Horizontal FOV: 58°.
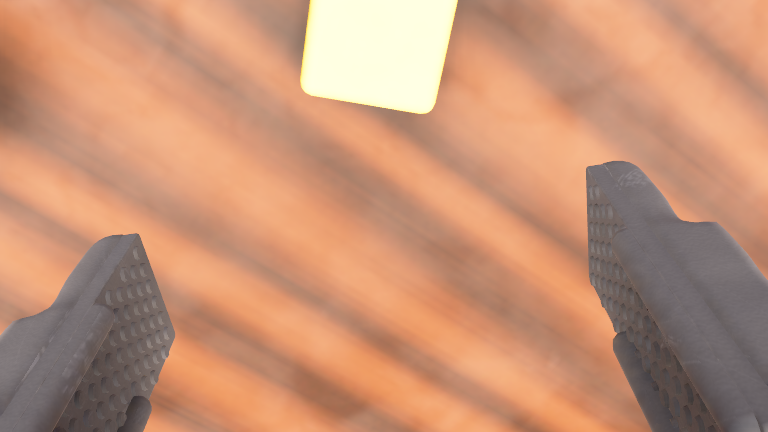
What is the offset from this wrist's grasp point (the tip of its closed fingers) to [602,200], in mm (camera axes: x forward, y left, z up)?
(-19, -45, 12)

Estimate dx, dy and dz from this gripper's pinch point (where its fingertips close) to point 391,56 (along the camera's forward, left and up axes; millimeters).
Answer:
(90, -6, 64)

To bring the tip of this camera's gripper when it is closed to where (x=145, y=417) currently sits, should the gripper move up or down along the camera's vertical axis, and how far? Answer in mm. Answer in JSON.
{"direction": "down", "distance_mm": 30}

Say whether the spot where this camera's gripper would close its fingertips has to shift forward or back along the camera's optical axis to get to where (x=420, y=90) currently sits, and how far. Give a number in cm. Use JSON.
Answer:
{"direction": "forward", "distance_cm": 9.6}

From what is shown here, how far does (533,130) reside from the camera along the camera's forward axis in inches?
11.12

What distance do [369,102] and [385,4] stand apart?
3.5 centimetres

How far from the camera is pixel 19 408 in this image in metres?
0.102

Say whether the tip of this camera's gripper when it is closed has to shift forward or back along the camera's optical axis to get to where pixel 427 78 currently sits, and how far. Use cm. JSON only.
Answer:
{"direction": "forward", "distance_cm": 9.4}

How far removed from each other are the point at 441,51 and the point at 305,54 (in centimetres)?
4.8

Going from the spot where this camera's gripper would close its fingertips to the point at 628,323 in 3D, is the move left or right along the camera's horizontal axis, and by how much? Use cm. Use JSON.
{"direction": "right", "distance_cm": 4.8}

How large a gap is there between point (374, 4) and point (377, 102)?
1.36 inches

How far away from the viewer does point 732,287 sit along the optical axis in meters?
0.099

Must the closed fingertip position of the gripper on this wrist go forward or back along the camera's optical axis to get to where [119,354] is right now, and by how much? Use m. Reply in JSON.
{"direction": "back", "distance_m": 0.022}

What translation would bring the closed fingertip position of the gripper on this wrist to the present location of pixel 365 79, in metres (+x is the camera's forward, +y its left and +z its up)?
(0.094, 0.003, 0.057)

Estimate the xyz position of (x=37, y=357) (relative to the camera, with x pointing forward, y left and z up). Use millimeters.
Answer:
(112, 56, -23)

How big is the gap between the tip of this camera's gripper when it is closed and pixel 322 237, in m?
0.152

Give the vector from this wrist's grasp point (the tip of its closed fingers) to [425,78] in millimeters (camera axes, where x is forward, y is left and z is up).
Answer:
(94, -18, 57)

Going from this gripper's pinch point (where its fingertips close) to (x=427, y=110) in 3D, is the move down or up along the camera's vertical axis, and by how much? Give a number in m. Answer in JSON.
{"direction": "up", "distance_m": 0.047}

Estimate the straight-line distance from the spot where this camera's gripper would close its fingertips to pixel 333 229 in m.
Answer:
0.150

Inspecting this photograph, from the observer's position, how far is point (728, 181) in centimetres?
29.3
